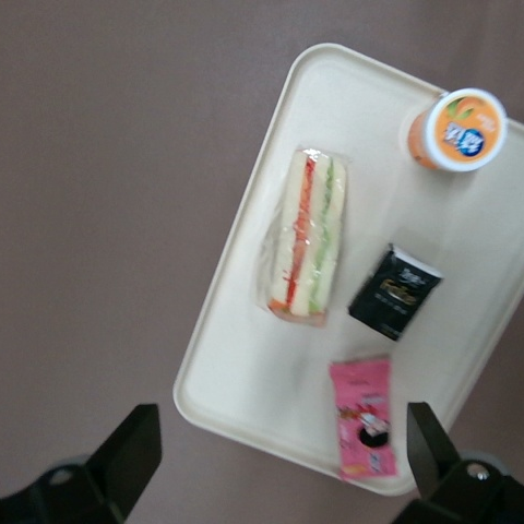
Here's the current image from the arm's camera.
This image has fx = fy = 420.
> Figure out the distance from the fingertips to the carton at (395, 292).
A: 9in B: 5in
A
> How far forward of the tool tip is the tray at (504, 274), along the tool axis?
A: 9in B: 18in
A
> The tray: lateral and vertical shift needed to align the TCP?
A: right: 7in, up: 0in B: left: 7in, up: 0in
A
